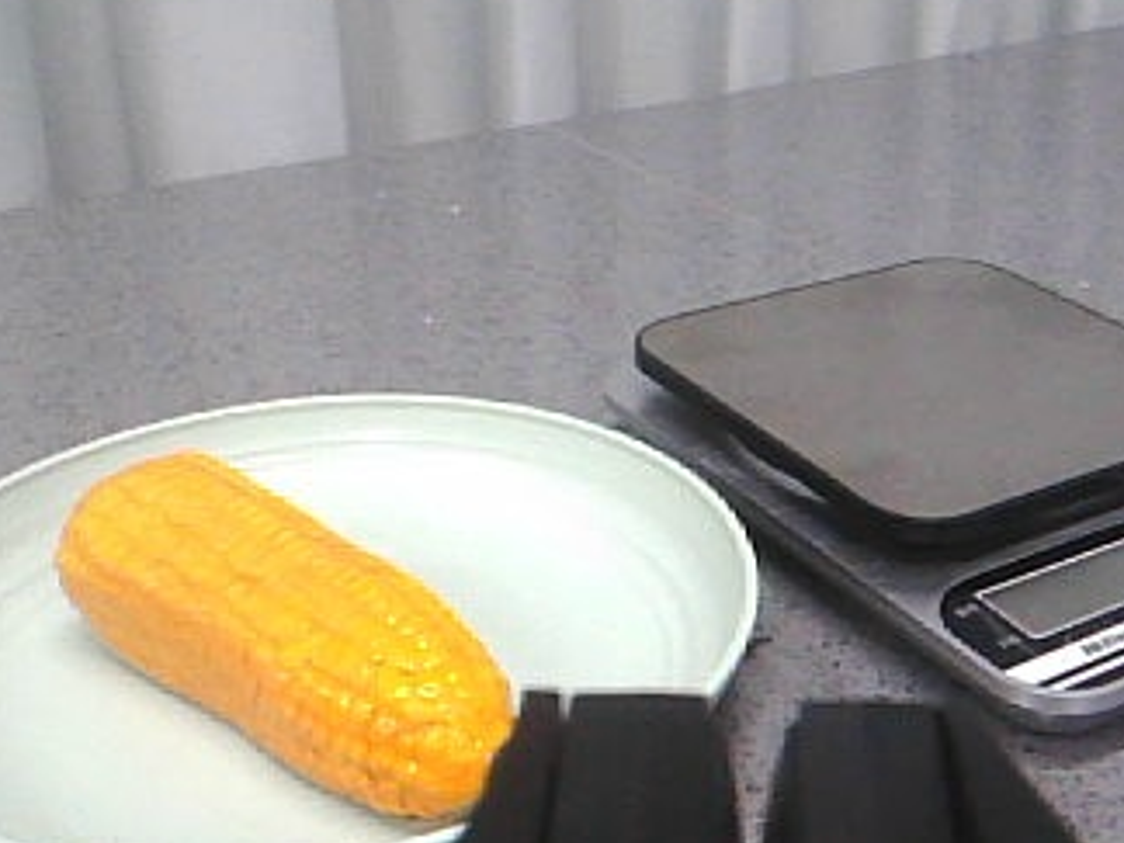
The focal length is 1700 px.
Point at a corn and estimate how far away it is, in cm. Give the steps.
Pixel: (237, 598)
Endpoints: (231, 721), (346, 543)
Size in the image = √((346 − 231)² + (721 − 543)²) = 212 px
Actual size ≈ 4.3 cm
Distance = focal length × actual size ÷ size in the image = 1700 × 4.3 ÷ 212 = 34.5 cm
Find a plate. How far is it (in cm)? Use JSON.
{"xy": [584, 553], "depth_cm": 42.7}
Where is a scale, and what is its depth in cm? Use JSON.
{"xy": [1070, 511], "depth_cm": 42.0}
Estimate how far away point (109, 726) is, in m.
0.37
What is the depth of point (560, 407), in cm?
53.4
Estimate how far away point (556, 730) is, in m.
0.11
